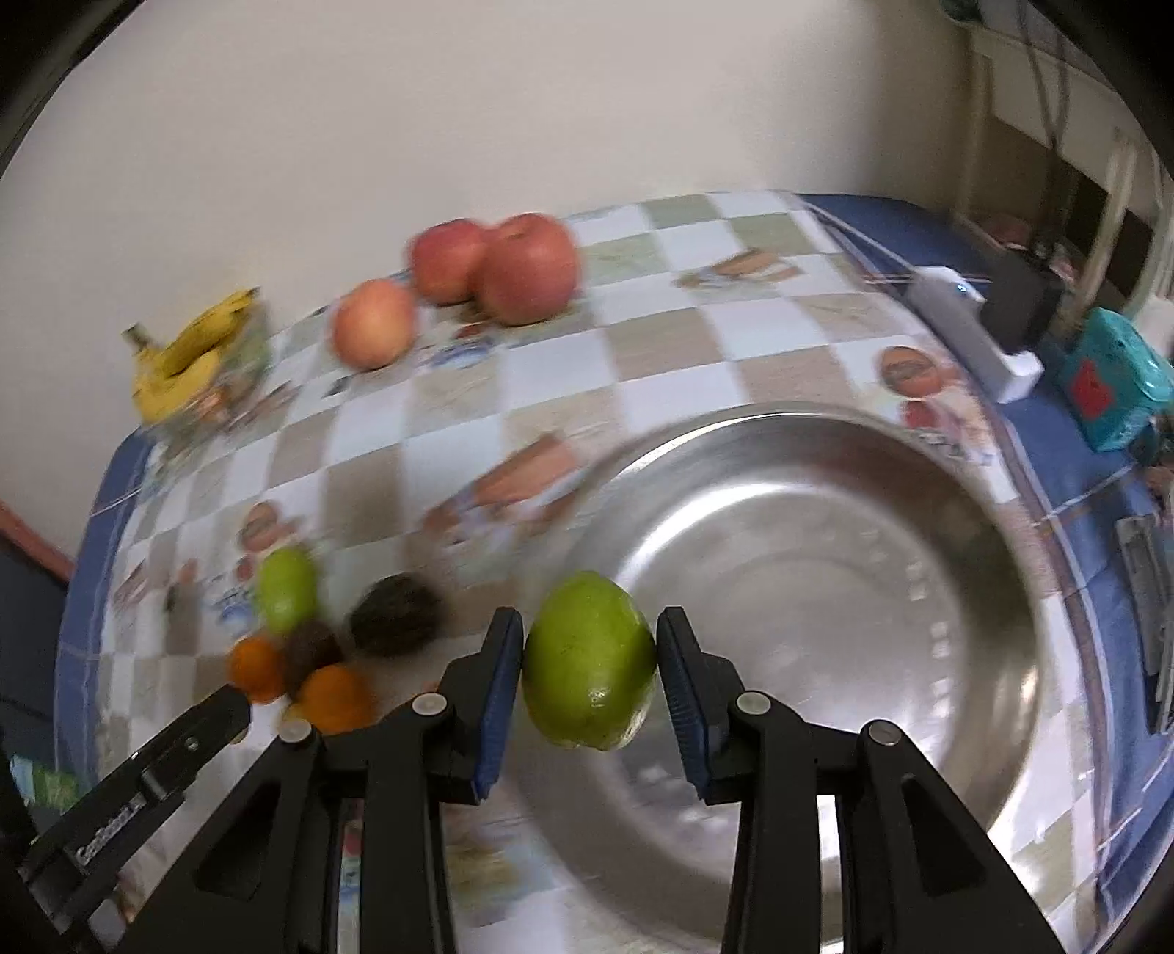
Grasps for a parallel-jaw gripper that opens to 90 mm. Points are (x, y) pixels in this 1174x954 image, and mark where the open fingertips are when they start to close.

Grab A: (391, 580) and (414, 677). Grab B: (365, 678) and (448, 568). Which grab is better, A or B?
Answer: A

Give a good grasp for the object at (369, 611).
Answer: [[385, 564], [426, 695]]

